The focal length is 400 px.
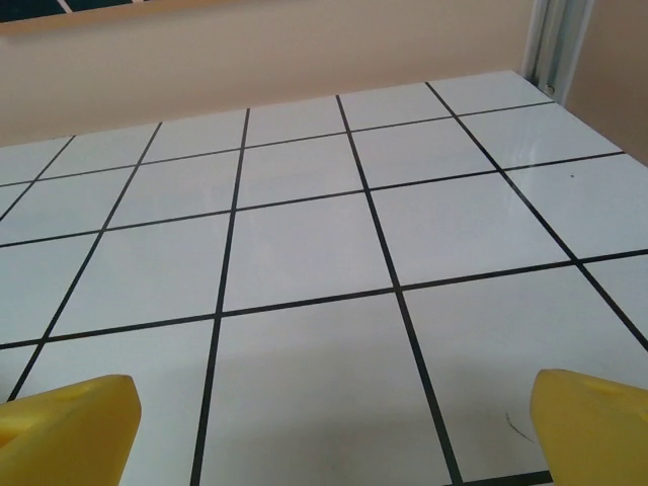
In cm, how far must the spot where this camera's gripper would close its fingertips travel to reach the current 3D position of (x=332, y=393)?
9.0

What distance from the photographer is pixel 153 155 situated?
38.4 cm

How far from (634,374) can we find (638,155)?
0.255 m

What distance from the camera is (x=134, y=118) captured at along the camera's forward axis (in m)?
0.470

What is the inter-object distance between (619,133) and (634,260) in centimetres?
21.3

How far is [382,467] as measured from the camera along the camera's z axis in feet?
0.500

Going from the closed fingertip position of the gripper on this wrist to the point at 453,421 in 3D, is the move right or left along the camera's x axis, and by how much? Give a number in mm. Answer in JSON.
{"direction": "right", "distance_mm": 51}

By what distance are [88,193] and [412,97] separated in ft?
1.061

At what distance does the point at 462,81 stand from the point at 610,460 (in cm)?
43.5

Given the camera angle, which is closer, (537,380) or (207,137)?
(537,380)

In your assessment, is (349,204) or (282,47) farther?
(282,47)

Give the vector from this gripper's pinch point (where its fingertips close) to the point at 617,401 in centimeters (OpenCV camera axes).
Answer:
(5.2, -0.6, -2.1)

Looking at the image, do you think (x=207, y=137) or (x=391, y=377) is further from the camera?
(x=207, y=137)

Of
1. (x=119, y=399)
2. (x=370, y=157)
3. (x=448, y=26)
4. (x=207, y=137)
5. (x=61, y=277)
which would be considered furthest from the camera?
(x=448, y=26)

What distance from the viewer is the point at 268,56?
0.443m

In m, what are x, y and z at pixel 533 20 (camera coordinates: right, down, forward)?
(0.231, -0.249, 0.436)

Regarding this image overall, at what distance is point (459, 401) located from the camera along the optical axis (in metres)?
0.168

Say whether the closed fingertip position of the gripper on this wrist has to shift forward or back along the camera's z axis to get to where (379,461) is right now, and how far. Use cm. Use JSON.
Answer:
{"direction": "forward", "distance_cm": 6.1}

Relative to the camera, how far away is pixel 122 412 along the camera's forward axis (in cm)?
8.8

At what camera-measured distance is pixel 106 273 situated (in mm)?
260

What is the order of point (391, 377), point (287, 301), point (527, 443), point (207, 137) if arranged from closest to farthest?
1. point (527, 443)
2. point (391, 377)
3. point (287, 301)
4. point (207, 137)

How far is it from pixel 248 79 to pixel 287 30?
0.223 ft

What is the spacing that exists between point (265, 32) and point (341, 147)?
18.0 centimetres

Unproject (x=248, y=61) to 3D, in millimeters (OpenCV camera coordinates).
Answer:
(-84, -208, 445)

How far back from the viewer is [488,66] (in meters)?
0.460

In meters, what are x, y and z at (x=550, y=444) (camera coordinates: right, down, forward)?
(0.049, 0.043, 0.086)

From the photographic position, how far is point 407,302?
212 mm
